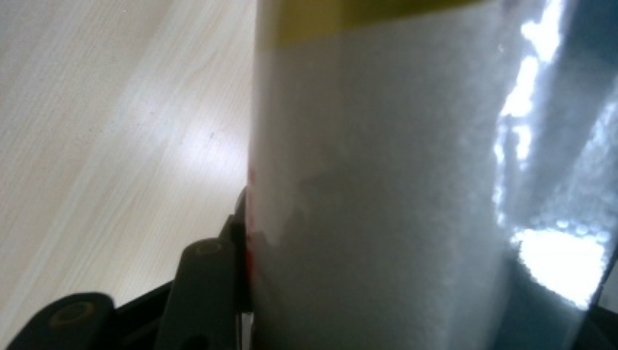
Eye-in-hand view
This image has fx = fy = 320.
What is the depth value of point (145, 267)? 0.318 meters
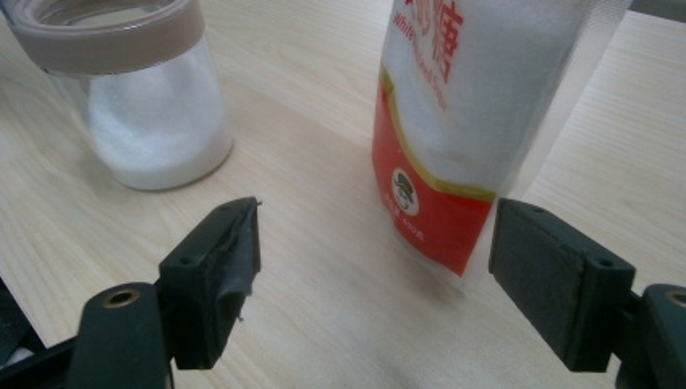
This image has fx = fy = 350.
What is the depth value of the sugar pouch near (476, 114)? 0.103 meters
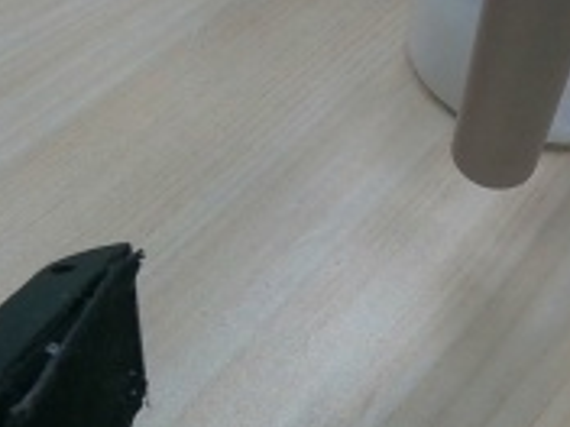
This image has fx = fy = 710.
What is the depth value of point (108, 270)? 0.091 meters
